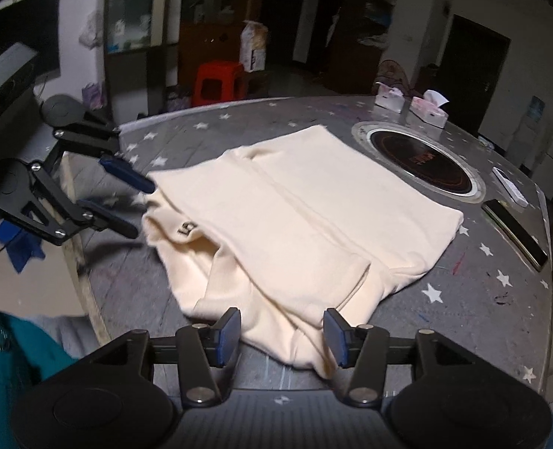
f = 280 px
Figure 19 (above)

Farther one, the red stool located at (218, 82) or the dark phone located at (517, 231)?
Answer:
The red stool is deeper.
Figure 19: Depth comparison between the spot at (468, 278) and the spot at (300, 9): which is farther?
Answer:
My answer is the spot at (300, 9).
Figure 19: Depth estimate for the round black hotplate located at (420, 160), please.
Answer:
Looks like 20 in.
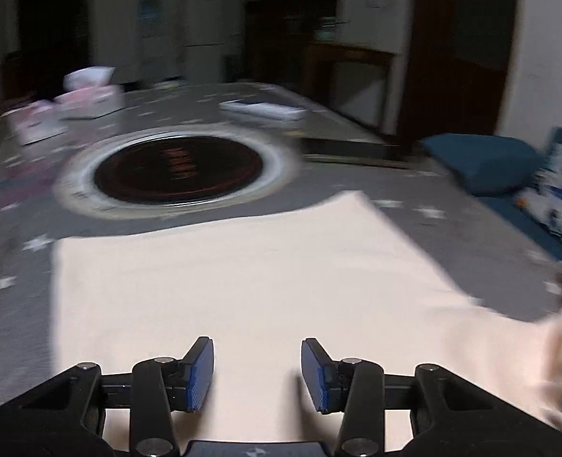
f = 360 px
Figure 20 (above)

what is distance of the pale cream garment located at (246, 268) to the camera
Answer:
Estimated at 10 in.
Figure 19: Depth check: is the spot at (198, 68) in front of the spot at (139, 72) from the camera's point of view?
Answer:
no
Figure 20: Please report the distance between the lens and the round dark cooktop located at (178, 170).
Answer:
The round dark cooktop located at (178, 170) sits about 17 in away.
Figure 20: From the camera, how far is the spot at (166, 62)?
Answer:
166 in from the camera.
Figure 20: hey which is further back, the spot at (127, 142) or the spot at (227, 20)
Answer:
The more distant is the spot at (227, 20).
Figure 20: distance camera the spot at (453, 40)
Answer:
It's about 78 in away.
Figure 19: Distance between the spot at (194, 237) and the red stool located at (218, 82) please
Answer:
roughly 79 in
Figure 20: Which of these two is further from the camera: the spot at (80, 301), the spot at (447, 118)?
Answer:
Looks like the spot at (447, 118).
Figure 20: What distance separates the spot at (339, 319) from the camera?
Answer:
Depth: 9 in.
